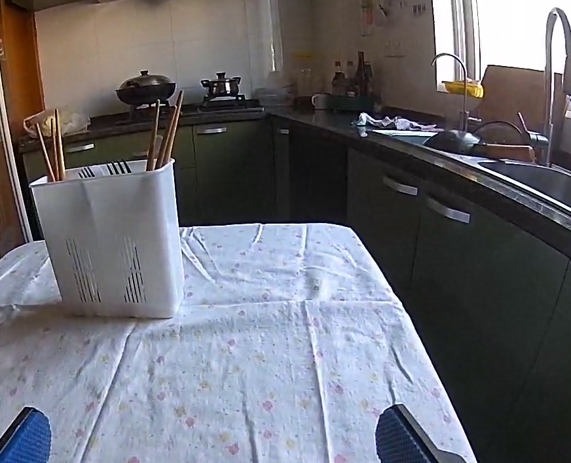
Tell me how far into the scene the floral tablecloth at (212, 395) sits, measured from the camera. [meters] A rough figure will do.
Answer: 0.30 m from the camera.
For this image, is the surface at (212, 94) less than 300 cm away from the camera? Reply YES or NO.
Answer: YES
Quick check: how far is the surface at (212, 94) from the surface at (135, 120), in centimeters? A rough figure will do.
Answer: It comes to 45 cm.
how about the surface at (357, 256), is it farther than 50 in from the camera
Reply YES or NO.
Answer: NO
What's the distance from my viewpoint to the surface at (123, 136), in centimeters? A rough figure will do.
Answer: I'd estimate 181 cm.
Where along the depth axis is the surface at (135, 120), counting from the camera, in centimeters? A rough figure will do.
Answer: It's 189 cm away.
